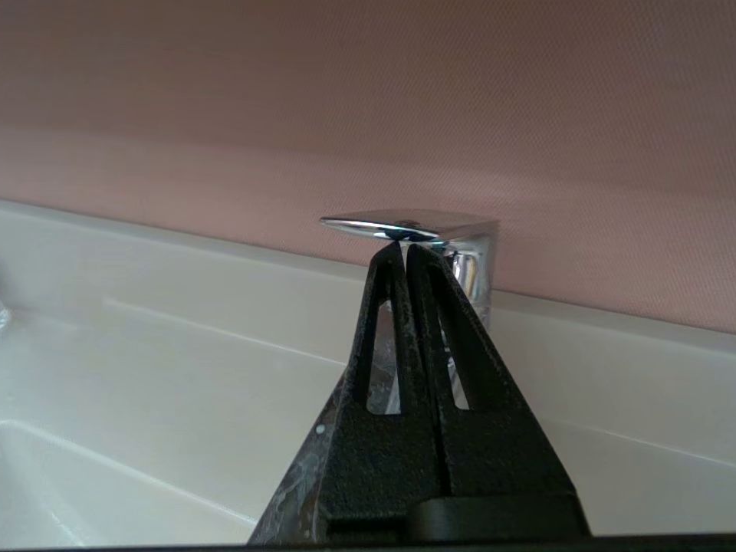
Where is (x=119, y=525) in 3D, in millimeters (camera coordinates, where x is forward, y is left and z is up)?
(326, 165, -166)

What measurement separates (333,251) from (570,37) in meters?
0.165

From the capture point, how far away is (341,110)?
237 millimetres

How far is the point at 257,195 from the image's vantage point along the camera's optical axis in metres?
0.290

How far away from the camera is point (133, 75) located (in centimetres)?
27.0

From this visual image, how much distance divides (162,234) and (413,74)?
0.212 m

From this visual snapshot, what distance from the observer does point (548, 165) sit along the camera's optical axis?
0.215 m

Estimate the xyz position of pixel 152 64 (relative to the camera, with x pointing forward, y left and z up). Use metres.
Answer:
(0.261, 0.114, 0.112)

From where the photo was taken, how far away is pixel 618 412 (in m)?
0.269

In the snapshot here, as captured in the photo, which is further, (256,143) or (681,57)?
(256,143)

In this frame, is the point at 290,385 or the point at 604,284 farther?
the point at 290,385

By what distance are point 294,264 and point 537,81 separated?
173 millimetres

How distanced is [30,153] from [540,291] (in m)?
0.348

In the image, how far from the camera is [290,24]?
0.729ft

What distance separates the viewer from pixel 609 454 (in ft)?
0.894

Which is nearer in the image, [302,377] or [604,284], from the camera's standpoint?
[604,284]

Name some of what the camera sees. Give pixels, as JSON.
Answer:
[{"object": "tap lever", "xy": [409, 225]}]

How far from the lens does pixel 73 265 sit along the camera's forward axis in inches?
15.45
